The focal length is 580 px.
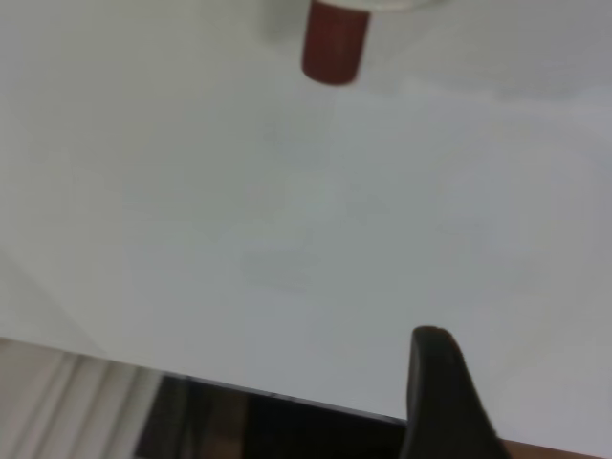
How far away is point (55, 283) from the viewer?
39.7 centimetres

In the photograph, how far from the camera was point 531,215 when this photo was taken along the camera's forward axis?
0.975 feet

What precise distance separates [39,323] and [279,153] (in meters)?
0.256

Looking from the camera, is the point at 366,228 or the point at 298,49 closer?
the point at 298,49

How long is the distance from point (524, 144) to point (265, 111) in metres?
0.120

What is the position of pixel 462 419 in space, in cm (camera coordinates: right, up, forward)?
(2.3, -2.8, 9.0)

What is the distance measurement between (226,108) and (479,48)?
0.382 feet

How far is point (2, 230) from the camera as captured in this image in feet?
1.201

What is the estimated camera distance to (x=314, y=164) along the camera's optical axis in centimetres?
29.4

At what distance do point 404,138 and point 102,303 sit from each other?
0.810ft

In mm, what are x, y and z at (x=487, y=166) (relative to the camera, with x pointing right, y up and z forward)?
(83, 33, 280)

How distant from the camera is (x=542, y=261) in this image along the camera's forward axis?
318mm

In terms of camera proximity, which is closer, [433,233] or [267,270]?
[433,233]

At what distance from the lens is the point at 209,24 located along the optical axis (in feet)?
0.820

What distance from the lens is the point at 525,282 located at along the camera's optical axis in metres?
0.331

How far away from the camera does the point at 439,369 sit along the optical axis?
0.104m

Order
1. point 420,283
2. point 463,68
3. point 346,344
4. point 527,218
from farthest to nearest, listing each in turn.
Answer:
point 346,344 > point 420,283 > point 527,218 > point 463,68

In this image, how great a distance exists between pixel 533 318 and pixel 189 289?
0.214 meters

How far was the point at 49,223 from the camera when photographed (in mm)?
355

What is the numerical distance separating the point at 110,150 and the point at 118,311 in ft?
0.473

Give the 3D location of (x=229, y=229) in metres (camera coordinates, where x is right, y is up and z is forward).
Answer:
(-0.047, 0.004, 0.336)

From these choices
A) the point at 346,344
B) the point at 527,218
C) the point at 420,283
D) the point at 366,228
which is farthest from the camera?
the point at 346,344

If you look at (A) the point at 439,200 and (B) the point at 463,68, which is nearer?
(B) the point at 463,68
